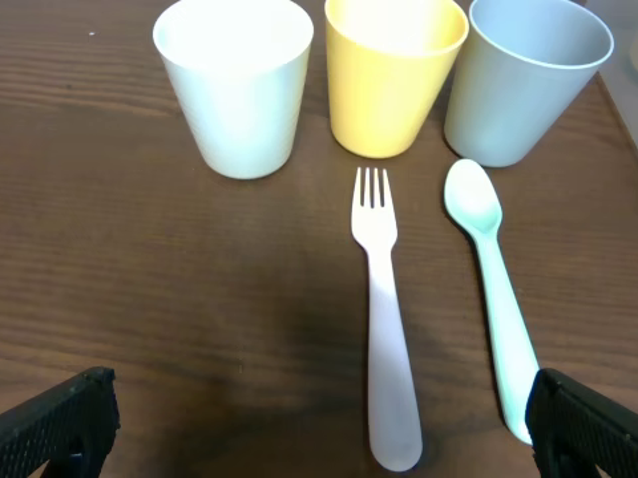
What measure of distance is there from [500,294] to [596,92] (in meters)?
0.23

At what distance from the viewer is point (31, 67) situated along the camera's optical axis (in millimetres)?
314

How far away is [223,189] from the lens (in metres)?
0.26

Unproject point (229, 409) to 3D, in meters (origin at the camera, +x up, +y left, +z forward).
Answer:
(-0.075, 0.040, 0.190)

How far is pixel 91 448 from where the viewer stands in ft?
0.29

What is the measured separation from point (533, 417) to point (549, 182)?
0.23m

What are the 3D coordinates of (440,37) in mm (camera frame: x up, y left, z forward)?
(115, -70, 247)

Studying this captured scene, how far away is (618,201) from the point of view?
276 millimetres

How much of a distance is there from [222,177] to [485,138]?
16.3cm

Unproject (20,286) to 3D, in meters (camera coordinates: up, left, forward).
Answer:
(-0.024, 0.151, 0.216)

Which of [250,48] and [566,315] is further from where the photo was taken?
[250,48]

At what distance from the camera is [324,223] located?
9.87 inches

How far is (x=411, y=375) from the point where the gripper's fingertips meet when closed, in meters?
0.12

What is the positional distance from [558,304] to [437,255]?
0.07 metres

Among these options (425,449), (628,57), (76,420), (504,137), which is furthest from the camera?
(628,57)

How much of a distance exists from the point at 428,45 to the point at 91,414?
10.06 inches

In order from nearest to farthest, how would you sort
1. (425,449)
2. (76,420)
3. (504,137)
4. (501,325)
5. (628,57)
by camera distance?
1. (76,420)
2. (425,449)
3. (501,325)
4. (504,137)
5. (628,57)

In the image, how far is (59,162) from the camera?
26.4cm

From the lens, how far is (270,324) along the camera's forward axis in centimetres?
21.4

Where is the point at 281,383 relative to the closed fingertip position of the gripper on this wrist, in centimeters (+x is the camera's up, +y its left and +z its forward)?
(-3.2, 1.6, 10.3)

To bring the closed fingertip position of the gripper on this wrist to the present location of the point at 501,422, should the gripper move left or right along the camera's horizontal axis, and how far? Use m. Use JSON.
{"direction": "right", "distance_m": 0.084}

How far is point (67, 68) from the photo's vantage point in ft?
1.04

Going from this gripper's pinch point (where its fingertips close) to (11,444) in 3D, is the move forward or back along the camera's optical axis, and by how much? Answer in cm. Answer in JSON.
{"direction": "back", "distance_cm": 2.8}

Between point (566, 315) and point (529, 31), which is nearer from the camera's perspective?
point (566, 315)

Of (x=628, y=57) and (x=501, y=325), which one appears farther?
(x=628, y=57)

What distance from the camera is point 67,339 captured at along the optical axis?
0.664 feet

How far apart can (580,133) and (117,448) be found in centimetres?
34.5
